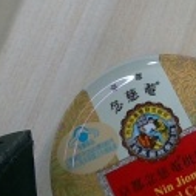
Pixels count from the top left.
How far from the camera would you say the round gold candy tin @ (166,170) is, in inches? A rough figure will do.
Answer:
4 in.
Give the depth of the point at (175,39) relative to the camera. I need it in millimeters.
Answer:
131 mm.
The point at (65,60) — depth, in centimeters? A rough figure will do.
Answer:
13 cm.
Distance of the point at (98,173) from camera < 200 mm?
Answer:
Yes.
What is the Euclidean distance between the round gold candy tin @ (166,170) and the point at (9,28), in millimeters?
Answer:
85 mm.
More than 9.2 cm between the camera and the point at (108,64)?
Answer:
Yes.
